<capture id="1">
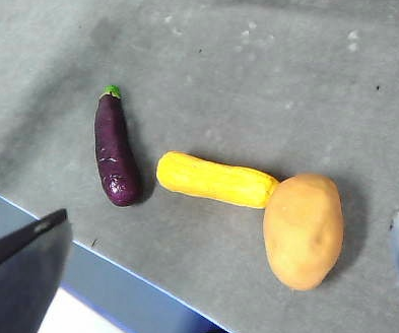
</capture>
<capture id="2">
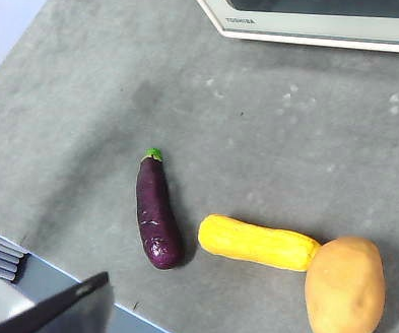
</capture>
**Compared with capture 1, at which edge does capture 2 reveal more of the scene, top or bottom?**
Top.

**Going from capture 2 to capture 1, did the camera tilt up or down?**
Down.

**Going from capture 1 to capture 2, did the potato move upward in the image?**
No.

